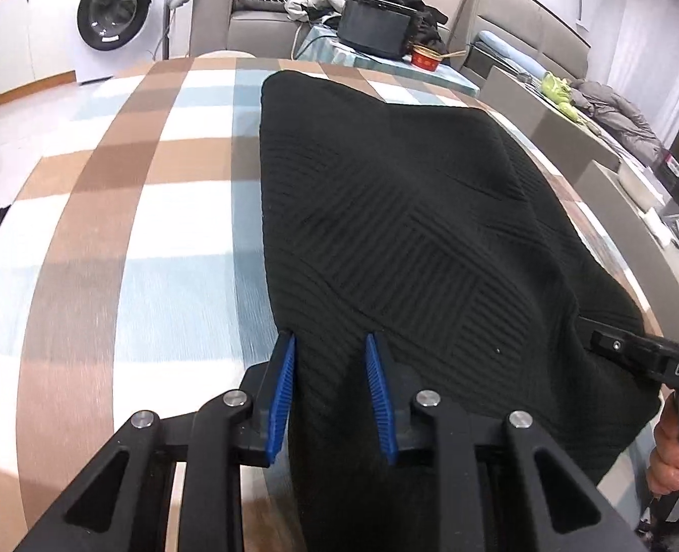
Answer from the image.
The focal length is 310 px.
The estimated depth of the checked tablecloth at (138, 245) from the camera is 16cm.
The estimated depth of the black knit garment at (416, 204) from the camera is 19cm.
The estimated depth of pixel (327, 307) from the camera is 14cm.
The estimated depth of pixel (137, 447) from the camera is 5cm.
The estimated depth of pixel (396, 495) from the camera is 10cm.
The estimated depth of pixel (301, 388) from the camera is 12cm.
